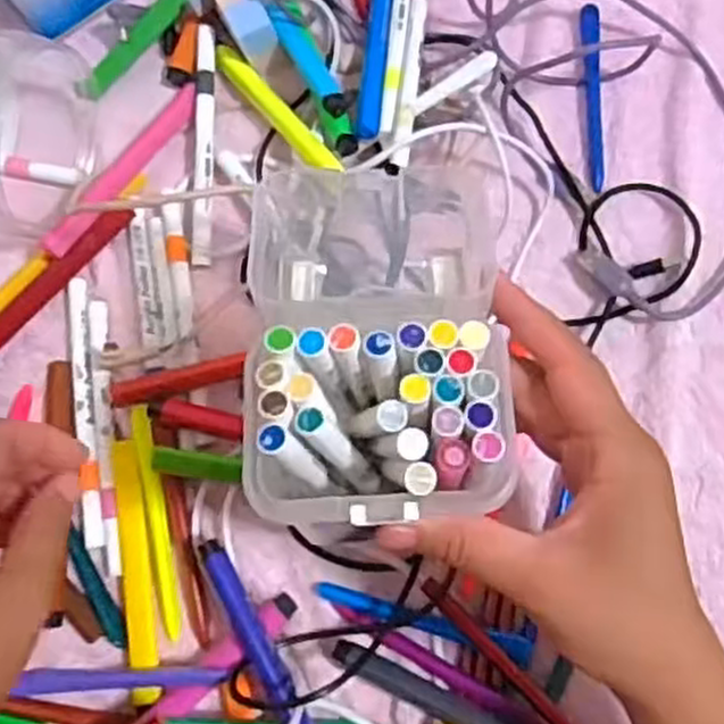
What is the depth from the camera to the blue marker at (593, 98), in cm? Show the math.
Edge pixels: (588, 3), (595, 193)
Physical size across the view ≈ 10.4 cm
Size in pixels = √((595 - 588)² + (193 - 3)²) = 190 px
Focal length ≈ 870 px
Distance = focal length × physical size / size in pixels = 870 × 10.4 / 190 = 47.6 cm
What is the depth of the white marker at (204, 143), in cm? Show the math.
Edge pixels: (205, 23), (198, 266)
Physical size across the view ≈ 13.0 cm
Size in pixels = √((205 - 198)² + (266 - 23)²) = 243 px
Distance = focal length × physical size / size in pixels = 870 × 13.0 / 243 = 46.5 cm
